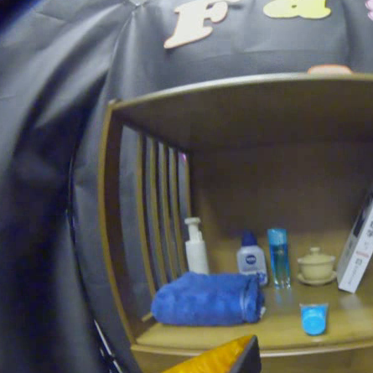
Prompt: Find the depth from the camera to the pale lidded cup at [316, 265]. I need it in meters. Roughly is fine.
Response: Maybe 0.48 meters.

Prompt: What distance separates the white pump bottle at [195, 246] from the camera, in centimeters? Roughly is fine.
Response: About 58 centimeters.

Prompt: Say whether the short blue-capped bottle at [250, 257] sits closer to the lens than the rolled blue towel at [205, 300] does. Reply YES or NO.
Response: NO

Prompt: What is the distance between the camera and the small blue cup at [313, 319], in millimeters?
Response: It's roughly 271 millimeters from the lens.

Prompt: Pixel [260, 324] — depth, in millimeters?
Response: Estimated at 346 millimeters.

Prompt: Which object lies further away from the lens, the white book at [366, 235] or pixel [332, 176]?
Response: pixel [332, 176]

